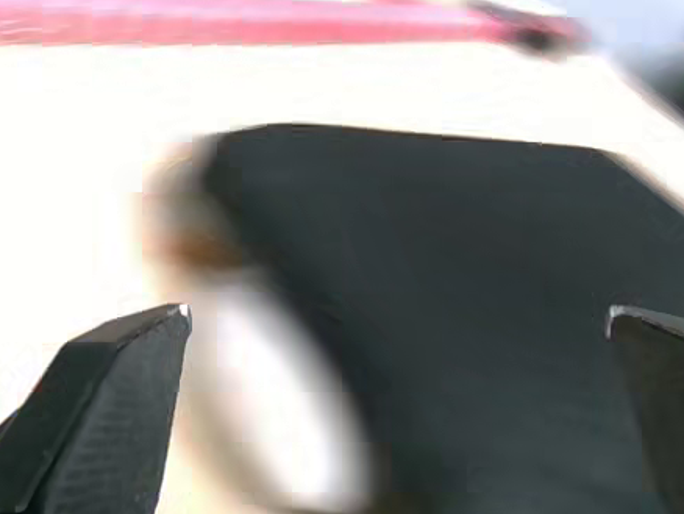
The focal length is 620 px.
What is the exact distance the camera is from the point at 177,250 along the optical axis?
259mm

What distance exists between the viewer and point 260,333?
19.6 centimetres

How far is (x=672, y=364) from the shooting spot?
85 mm

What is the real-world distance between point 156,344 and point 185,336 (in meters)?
0.02

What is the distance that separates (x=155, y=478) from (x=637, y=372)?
0.07 m

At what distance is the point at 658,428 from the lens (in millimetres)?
88

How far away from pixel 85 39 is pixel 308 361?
0.860 ft

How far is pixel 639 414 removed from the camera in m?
0.09

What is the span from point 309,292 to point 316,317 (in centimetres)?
1.2

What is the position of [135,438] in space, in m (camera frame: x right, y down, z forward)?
(-0.026, 0.023, 0.077)

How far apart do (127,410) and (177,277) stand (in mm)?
177

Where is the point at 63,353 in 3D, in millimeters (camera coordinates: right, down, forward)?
(-34, 12, 76)

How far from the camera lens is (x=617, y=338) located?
0.334ft

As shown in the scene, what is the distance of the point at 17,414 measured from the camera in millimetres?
66

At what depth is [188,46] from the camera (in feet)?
1.34

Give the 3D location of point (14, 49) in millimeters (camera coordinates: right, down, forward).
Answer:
(-171, -108, 319)

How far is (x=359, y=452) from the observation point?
167 millimetres
